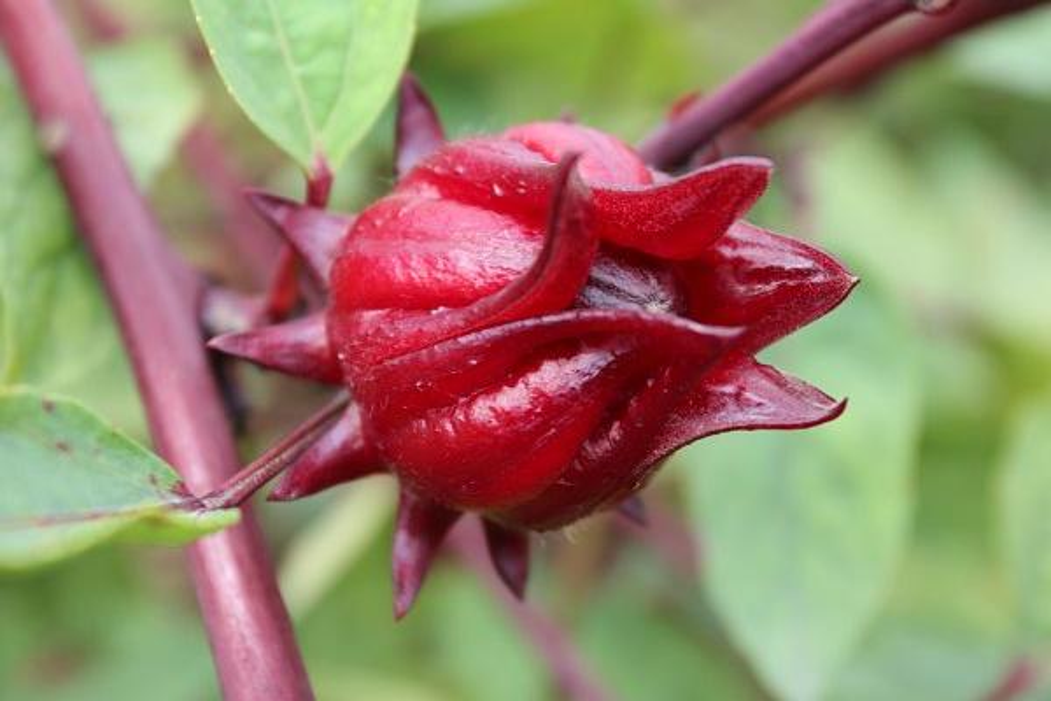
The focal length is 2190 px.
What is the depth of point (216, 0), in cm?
19.5
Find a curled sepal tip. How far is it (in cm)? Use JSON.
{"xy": [743, 405], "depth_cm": 17.1}
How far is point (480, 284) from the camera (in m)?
0.174
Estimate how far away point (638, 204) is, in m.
0.170
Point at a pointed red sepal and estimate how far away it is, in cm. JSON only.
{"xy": [524, 340], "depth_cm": 16.9}
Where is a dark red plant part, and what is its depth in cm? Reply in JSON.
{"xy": [538, 326], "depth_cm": 16.7}
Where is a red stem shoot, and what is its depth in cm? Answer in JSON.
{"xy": [272, 461], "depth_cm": 18.1}
